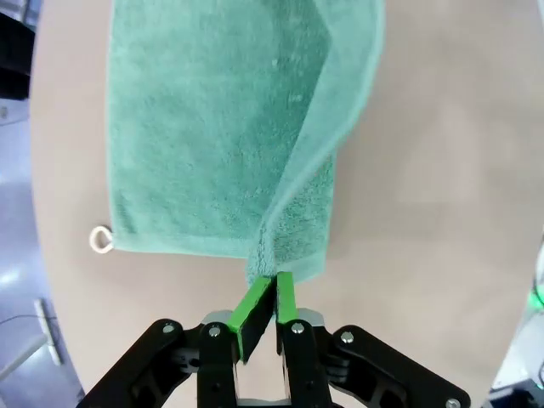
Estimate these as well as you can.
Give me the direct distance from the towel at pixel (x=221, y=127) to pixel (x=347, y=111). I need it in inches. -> ~4.2in.
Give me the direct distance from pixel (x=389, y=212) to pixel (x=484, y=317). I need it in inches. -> ~7.0in.
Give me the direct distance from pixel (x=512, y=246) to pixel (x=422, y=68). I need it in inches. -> ~8.0in.
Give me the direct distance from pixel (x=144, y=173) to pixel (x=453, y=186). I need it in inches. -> ~11.3in.
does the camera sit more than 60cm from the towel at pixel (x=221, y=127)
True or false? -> False.
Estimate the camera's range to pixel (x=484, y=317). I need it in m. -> ~0.272m.
